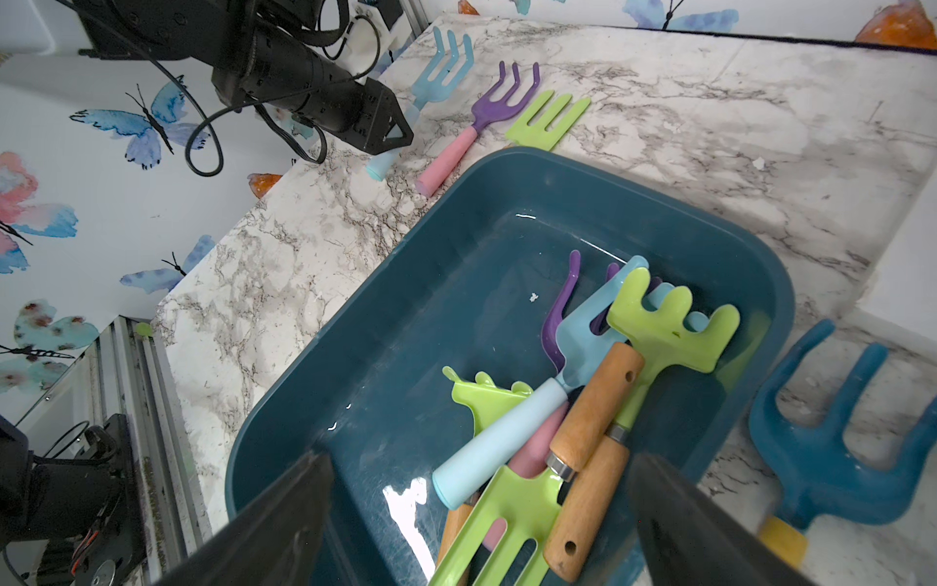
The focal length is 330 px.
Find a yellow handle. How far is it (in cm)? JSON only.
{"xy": [779, 535], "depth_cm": 17.2}
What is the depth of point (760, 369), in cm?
16.1
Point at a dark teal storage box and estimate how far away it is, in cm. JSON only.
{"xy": [359, 401], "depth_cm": 30.7}
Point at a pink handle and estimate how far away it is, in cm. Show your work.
Position in the image: (440, 167)
Opposite edges: (419, 192), (475, 129)
Span in pixels = √((475 - 419)² + (192 - 129)²) = 84 px
Physical span ≈ 10.5 cm
Distance = focal length × physical span / span in pixels = 330 × 10.5 / 84 = 41.2 cm
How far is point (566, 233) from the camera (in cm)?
30.3
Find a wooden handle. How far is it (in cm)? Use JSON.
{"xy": [590, 495], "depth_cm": 19.6}
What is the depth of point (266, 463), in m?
0.266
